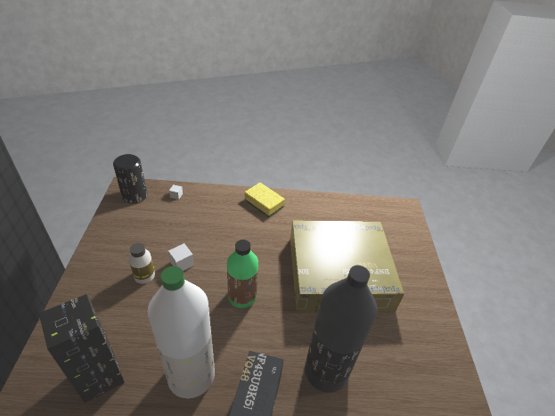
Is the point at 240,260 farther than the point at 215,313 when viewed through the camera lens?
No

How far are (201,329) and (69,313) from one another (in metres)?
0.207

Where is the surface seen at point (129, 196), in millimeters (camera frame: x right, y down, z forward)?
(-389, -30, 1059)

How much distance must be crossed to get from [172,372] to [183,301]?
0.587 ft

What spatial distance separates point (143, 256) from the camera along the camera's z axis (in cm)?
85.5

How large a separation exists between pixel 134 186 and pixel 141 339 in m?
0.411

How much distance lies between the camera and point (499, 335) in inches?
75.58

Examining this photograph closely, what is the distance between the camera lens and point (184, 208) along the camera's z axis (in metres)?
1.081

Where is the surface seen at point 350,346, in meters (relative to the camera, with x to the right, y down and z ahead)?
(0.116, 0.219, 0.624)

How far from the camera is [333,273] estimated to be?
86.6cm

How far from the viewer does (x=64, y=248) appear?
2145 mm

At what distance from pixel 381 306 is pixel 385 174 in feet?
6.764

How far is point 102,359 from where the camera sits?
0.658m

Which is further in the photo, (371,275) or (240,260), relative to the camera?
(371,275)

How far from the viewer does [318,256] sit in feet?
2.947

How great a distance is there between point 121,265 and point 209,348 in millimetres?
378

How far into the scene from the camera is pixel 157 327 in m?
0.569

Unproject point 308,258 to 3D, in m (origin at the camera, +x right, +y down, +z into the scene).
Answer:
(0.072, 0.115, 0.893)

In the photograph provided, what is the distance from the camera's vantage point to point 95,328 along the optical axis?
23.68 inches

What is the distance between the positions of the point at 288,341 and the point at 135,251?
370 millimetres
